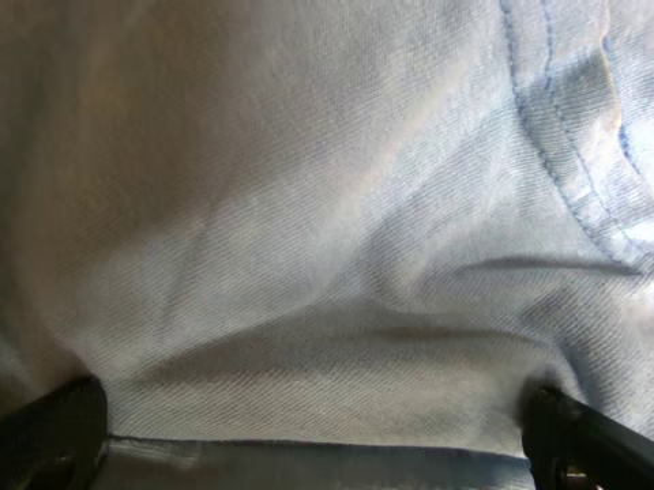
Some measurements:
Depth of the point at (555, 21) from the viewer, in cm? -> 8 cm
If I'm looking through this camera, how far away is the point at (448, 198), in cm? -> 9 cm
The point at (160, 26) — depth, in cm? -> 8 cm
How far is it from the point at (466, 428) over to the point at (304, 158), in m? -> 0.07 m
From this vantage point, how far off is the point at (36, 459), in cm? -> 7 cm
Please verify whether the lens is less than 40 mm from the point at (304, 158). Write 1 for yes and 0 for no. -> 0
